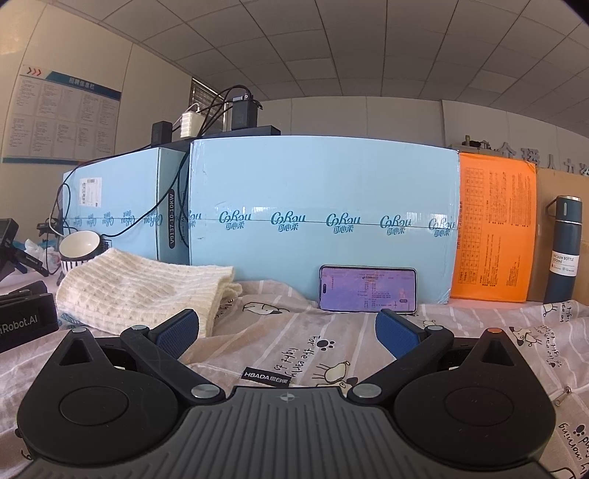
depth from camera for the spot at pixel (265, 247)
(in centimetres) 45.5 centimetres
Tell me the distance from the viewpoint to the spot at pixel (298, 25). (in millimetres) 2049 millimetres
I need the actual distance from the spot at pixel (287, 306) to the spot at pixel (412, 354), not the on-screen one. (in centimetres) 34.1 centimetres
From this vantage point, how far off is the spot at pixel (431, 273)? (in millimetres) 433 millimetres
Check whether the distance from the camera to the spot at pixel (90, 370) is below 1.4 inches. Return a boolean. false
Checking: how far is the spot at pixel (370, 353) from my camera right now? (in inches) 11.0 inches
